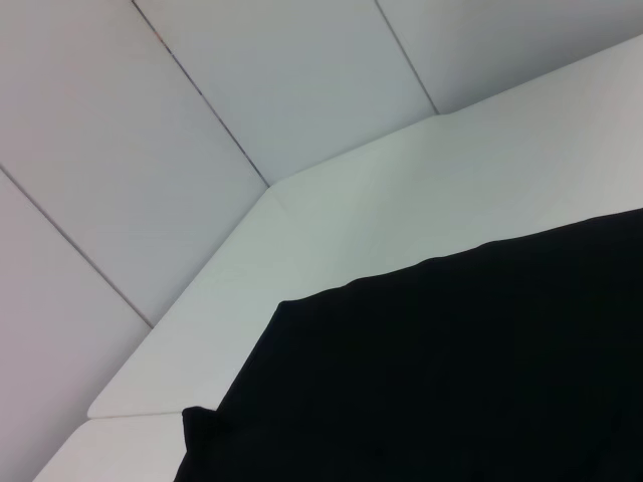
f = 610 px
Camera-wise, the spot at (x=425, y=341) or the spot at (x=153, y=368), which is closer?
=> The spot at (x=425, y=341)
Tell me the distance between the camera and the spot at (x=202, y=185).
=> 44.7 inches
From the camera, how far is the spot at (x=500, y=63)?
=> 35.6 inches
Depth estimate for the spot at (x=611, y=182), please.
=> 22.5 inches
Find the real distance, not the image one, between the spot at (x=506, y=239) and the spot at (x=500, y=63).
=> 16.3 inches
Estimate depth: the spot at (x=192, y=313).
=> 37.2 inches
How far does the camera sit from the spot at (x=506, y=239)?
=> 23.4 inches
